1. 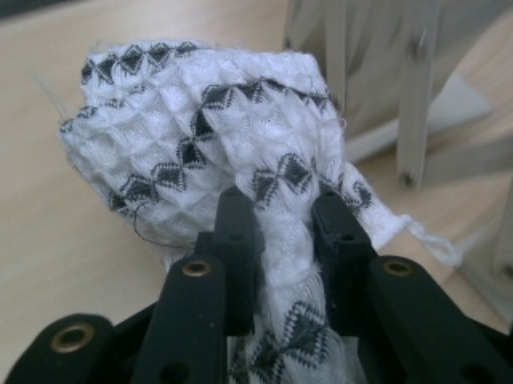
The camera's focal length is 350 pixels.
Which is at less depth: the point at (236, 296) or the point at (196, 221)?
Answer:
The point at (236, 296).
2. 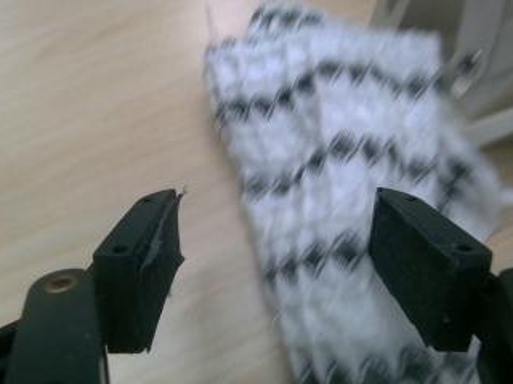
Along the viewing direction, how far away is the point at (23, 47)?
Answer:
0.195 m.
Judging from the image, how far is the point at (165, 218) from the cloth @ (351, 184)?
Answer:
0.068 m.
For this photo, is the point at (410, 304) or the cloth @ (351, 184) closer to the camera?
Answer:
The point at (410, 304).
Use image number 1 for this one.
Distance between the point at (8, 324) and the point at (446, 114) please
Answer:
0.298 m.
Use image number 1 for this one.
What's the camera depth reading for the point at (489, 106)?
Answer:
0.265 m.
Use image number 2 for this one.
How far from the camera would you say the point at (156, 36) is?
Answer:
0.201 m.
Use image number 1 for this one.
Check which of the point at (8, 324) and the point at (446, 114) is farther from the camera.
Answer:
The point at (446, 114).
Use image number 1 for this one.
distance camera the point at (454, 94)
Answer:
0.268 m.
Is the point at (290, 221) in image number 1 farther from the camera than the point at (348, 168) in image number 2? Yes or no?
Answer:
No.
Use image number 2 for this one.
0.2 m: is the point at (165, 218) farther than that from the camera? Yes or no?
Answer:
No.
